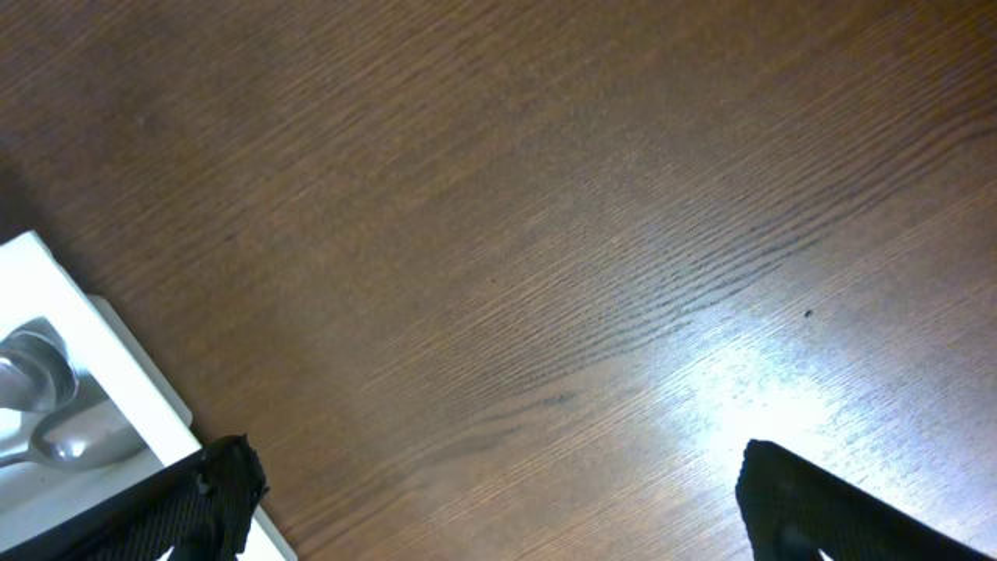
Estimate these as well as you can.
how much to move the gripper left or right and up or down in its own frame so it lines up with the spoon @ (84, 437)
left by 20.3 cm / down by 10.3 cm
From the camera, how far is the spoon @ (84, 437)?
24.8 cm
